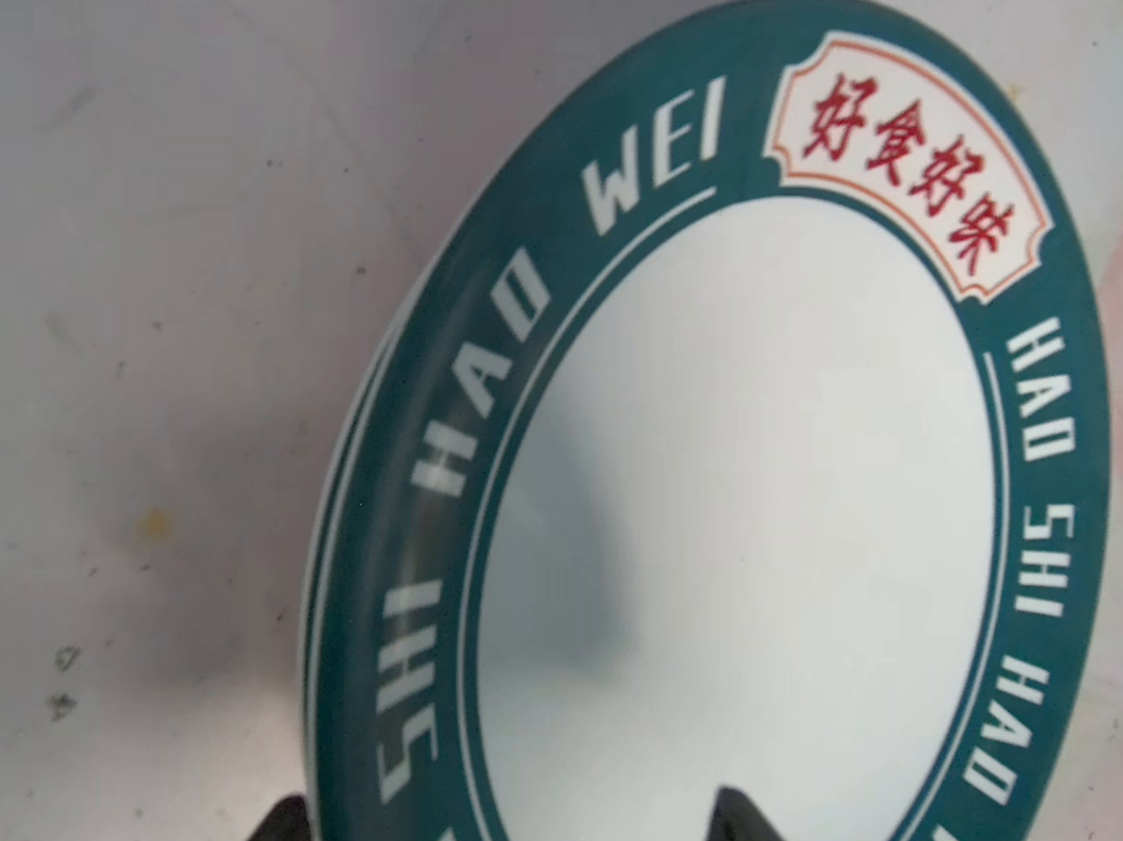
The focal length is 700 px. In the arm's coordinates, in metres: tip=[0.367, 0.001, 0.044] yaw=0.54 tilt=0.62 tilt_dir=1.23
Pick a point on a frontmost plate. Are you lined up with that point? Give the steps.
Frontmost plate: pixel (717, 510)
Where the gripper would land if lowered vertically: (474, 795)
Gap right in the picture ≈ 0.058 m
Gap up in the picture ≈ 0.031 m
Picture right, in the arm's axes = (cos(yaw), sin(yaw)) = (cos(0.54), sin(0.54)) = (0.858, 0.514)
Picture up, in the arm's axes = (-sin(yaw), cos(yaw)) = (-0.514, 0.858)
Move = gap right · picture right + gap up · picture up = 0.058 · (0.858, 0.514) + 0.031 · (-0.514, 0.858) = (0.034, 0.056) m
Target = tip + move = (0.367, 0.001) + (0.034, 0.056) = (0.401, 0.057) m
Length of the move = √(0.034² + 0.056²) = 0.066 m
Lined up (within 0.02 m)? 0.066 ≥ 0.02, so no
